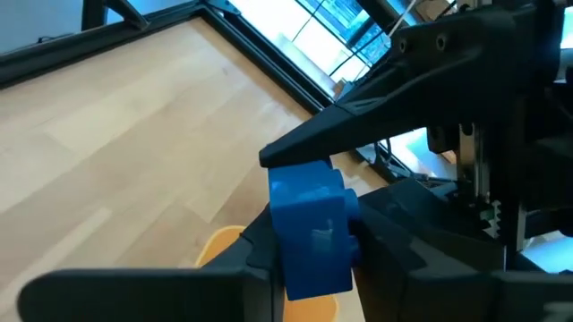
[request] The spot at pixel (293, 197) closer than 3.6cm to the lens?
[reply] no
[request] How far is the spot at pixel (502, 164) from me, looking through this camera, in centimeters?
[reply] 11.1cm
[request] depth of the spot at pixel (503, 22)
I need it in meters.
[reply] 0.082m
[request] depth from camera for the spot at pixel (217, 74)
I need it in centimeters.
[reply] 48.1cm
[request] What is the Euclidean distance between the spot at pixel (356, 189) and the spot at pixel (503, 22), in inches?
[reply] 18.3in
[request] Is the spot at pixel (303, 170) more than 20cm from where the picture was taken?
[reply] no
